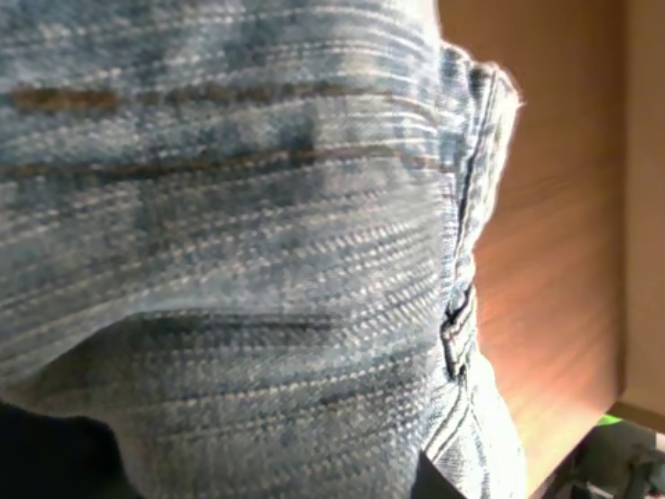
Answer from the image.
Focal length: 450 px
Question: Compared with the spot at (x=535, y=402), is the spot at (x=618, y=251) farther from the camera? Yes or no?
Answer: Yes.

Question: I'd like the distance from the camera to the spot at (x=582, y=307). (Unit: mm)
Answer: Maybe 642 millimeters.

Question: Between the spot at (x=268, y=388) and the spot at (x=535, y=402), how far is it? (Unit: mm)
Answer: About 605 millimeters apart.

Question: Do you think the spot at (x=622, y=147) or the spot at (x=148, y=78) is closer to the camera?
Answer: Going with the spot at (x=148, y=78).

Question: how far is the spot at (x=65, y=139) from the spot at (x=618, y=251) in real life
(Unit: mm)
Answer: The distance is about 790 millimeters.

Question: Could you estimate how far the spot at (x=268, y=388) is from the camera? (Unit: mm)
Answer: The depth is 69 millimeters.

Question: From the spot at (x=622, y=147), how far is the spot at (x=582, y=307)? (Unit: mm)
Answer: approx 241 millimeters

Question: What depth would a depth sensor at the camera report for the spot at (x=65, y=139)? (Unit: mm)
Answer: Approximately 69 millimeters.

